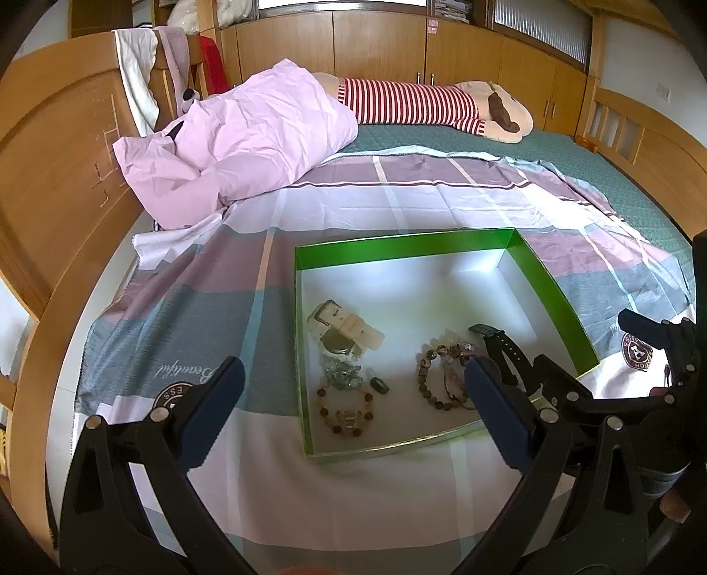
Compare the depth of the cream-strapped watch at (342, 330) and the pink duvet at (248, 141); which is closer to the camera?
The cream-strapped watch
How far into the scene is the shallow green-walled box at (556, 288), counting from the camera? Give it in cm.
23.7 cm
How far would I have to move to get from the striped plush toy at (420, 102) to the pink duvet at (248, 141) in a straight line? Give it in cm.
65.7 cm
